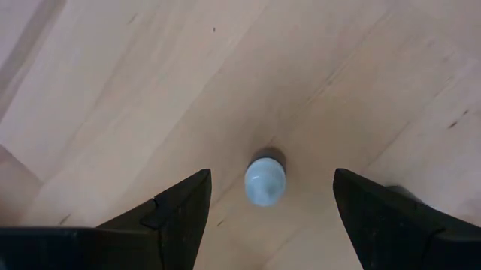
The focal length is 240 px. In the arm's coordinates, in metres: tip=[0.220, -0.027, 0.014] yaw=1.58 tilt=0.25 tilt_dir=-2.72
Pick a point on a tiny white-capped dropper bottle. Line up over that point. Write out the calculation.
Tiny white-capped dropper bottle: pixel (264, 182)
Going straight down, the gripper lands at: (265, 180)
Error right in the image ~ -0.001 m
Error up in the image ~ 0.000 m
Image right, in the arm's axes = (cos(yaw), sin(yaw)) = (cos(1.58), sin(1.58)) = (-0.009, 1.000)
Image up, in the arm's axes = (-sin(yaw), cos(yaw)) = (-1.000, -0.009)
Move = error right * image right + error up * image up = -0.001 * (-0.009, 1.000) + 0.000 * (-1.000, -0.009) = (0.000, -0.001) m
Goal = tip + move = (0.220, -0.027) + (0.000, -0.001) = (0.220, -0.028) m
Distance to move = sqrt(0.000**2 + (-0.001)**2) = 0.001 m
Already lined up (within 0.02 m)? 0.001 < 0.02, so yes
